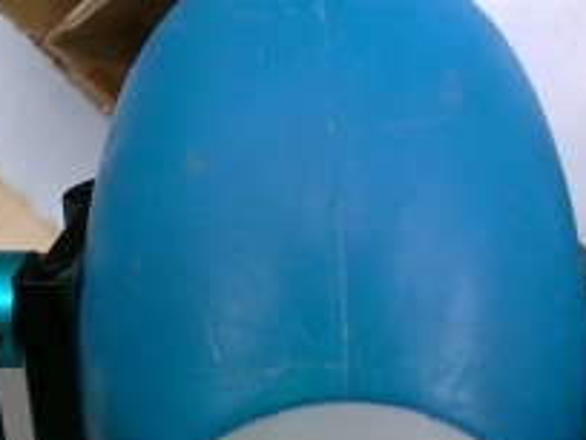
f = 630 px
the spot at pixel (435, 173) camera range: 7.3cm
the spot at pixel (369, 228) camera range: 7.0cm
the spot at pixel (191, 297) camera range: 6.9cm
